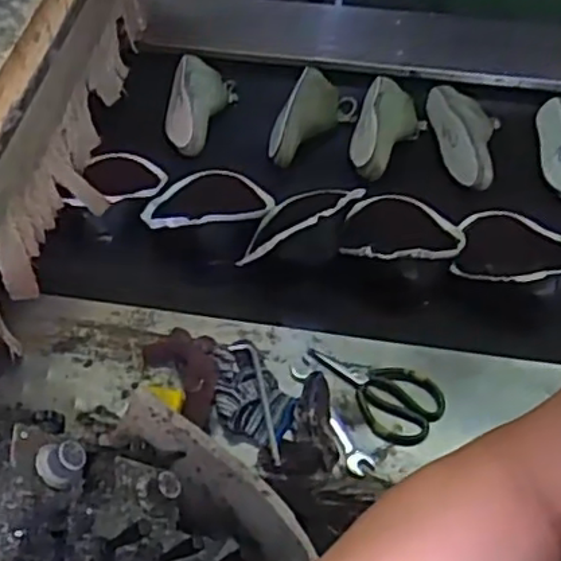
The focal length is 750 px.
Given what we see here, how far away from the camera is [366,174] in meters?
1.20

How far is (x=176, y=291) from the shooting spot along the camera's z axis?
1067 millimetres

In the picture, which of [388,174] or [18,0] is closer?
[18,0]

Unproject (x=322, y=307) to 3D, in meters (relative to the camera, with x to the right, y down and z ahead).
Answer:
(0.057, 0.037, 1.037)

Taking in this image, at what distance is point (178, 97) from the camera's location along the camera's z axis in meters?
1.33

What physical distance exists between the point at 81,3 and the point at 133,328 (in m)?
0.51

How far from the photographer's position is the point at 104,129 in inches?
48.64

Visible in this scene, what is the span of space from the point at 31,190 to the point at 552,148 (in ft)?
2.55

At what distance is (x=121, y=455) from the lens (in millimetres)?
801

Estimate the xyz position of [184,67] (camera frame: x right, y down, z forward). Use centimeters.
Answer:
(-17.4, -38.5, 137.0)

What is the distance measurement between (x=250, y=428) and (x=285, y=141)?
535mm

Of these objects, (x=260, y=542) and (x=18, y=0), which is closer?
(x=260, y=542)

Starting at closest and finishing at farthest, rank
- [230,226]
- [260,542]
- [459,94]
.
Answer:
[260,542], [230,226], [459,94]

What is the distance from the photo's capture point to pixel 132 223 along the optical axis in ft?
3.60

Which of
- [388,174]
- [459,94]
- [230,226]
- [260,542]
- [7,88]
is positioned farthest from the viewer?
[459,94]

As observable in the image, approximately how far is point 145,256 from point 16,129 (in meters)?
0.25

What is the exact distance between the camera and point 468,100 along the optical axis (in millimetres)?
1307

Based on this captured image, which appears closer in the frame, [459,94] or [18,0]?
[18,0]

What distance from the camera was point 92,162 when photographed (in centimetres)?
123.8

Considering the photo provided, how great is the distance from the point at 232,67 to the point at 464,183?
51.1cm

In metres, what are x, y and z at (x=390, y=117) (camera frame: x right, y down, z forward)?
(0.176, -0.260, 1.226)

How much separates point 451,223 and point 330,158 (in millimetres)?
247

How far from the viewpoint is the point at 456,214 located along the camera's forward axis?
115.8cm
